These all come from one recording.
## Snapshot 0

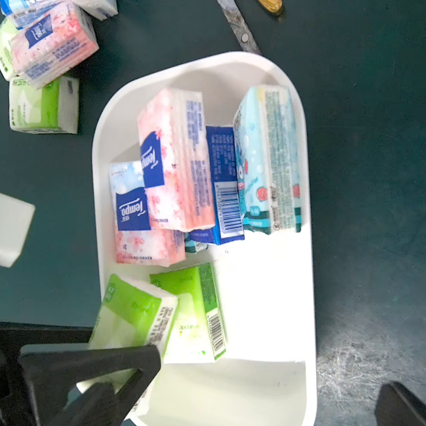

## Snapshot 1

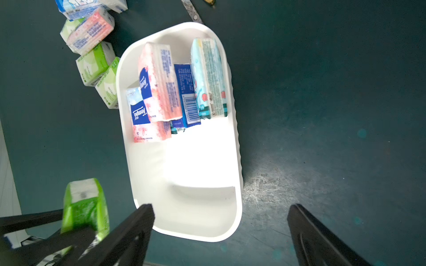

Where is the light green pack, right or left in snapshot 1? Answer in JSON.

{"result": "left"}

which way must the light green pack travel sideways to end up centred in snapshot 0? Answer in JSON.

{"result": "right"}

